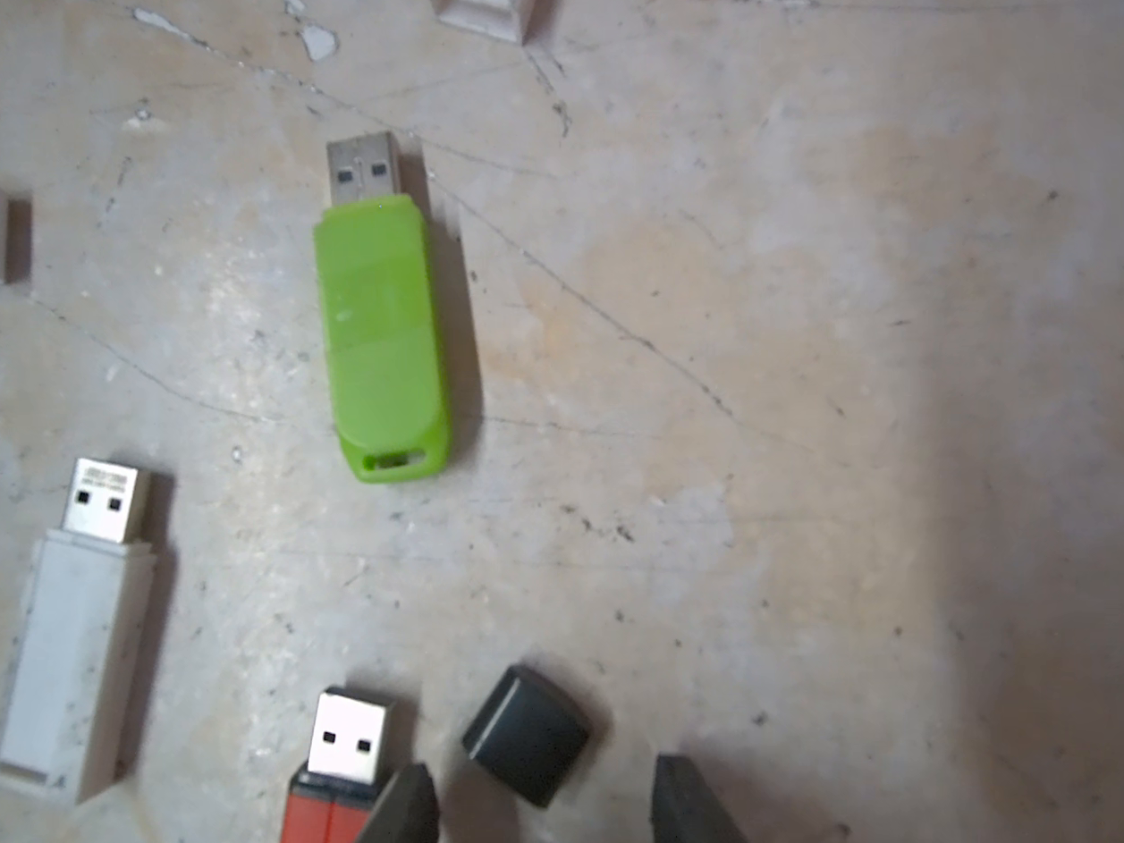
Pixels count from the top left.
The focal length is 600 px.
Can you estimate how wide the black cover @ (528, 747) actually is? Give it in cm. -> 1.8
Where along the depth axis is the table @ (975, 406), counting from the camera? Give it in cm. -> 10.1
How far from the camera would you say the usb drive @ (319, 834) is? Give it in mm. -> 98
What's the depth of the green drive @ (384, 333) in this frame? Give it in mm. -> 99
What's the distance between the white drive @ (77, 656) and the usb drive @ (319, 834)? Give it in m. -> 0.050
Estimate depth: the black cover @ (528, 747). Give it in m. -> 0.098
